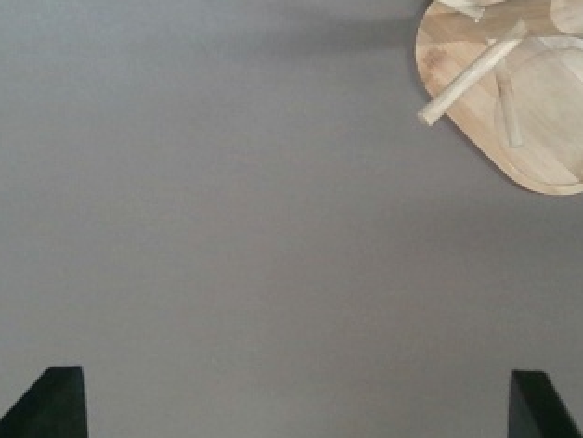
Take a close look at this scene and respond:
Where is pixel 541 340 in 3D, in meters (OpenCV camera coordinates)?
(0.230, 0.111, 0.662)

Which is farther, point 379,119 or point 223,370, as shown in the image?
point 223,370

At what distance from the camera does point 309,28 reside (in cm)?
60.9

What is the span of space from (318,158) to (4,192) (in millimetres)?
281

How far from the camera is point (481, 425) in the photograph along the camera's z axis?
2.247 feet

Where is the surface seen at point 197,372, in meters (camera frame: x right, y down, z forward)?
(-0.085, 0.139, 0.689)

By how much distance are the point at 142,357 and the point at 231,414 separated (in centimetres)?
9.8

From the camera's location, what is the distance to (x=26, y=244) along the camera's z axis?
670mm

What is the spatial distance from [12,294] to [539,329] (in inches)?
18.97

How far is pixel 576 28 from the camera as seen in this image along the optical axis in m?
0.32

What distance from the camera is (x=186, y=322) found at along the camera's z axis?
67.8cm

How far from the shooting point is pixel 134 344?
0.69 m

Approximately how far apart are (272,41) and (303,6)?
0.04 m

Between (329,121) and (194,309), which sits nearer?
(329,121)

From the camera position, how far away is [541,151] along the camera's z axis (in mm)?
612

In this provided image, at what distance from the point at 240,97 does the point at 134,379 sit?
28.0cm

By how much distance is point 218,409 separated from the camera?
0.70 meters

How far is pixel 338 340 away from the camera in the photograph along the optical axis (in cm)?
67.4

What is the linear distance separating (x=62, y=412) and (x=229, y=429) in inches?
22.61

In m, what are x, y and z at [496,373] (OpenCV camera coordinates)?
(0.191, 0.142, 0.672)

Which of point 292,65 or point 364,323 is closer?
point 292,65
